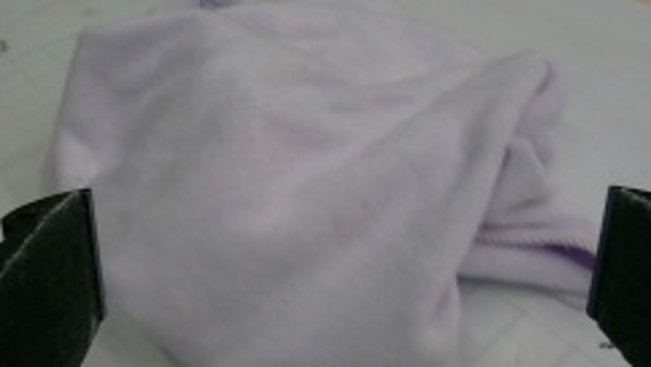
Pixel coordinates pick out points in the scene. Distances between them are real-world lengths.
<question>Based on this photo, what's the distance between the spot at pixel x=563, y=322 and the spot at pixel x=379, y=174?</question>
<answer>8.5 cm</answer>
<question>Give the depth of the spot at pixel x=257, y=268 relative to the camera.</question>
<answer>19.2 cm</answer>
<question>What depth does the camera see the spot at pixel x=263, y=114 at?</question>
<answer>21.4 cm</answer>
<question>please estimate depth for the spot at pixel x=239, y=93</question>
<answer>21.7 cm</answer>
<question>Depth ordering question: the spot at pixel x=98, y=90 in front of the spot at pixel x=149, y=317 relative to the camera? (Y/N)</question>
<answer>N</answer>
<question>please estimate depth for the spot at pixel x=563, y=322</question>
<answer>21.5 cm</answer>
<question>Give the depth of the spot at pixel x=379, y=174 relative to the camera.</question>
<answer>20.9 cm</answer>
